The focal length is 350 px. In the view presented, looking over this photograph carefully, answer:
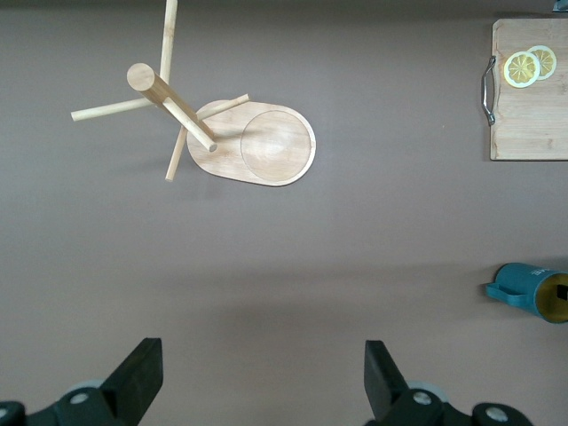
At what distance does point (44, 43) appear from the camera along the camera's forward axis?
1.866 ft

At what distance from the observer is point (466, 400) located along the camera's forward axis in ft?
2.06

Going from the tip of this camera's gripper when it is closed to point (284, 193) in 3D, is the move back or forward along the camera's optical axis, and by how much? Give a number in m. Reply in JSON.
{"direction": "forward", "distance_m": 0.432}

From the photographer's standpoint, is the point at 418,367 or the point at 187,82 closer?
the point at 187,82

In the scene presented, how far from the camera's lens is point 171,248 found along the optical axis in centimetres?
59.6

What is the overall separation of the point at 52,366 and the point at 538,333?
877 mm

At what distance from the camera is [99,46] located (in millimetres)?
572

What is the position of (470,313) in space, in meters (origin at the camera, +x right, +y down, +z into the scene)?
(0.334, 0.176, 0.620)

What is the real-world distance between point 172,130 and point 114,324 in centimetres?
35.5

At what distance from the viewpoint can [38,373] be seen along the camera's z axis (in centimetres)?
60.2

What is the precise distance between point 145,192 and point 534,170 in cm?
68.6

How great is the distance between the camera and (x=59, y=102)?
0.57m

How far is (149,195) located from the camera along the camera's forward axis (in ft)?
1.94

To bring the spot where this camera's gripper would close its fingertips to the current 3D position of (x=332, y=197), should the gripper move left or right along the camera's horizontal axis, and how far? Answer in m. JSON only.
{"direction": "right", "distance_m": 0.089}

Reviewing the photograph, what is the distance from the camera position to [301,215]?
23.60 inches

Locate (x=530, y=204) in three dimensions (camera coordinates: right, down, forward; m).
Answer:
(0.436, -0.022, 0.611)

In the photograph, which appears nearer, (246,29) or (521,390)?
(246,29)

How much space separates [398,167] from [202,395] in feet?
1.75

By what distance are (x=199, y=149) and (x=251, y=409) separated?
18.54 inches

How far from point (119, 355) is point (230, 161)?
395 mm

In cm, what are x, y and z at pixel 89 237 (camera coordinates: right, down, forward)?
(-34.2, 3.5, 59.0)

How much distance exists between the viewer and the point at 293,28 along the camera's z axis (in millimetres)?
580

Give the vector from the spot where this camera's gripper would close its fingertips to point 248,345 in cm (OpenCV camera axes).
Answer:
(-5.7, 16.7, 44.6)

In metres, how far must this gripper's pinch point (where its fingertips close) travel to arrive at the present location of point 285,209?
0.44
